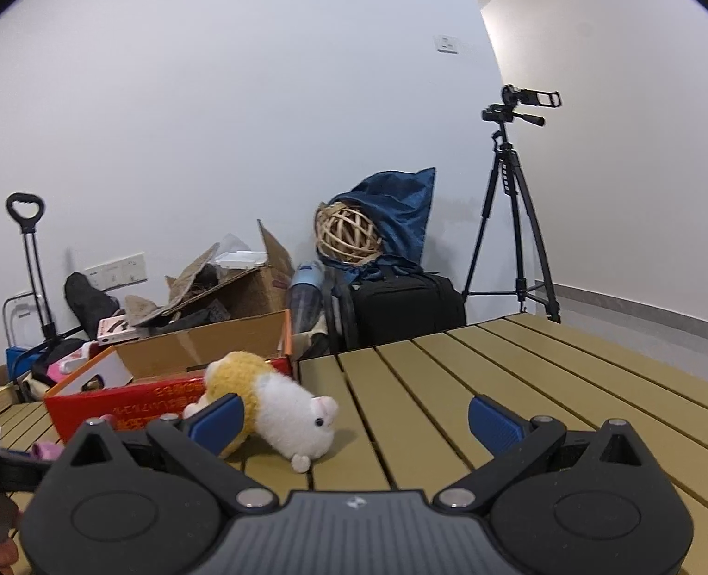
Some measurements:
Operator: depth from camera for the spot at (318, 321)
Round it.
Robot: 62 centimeters
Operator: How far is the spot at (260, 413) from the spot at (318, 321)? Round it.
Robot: 38 centimeters
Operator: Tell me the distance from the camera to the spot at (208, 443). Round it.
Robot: 9 centimeters
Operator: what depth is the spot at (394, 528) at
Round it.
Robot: 5 centimeters
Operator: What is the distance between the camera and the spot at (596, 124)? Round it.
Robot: 166 centimeters
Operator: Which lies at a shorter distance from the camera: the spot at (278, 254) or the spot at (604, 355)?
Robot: The spot at (604, 355)
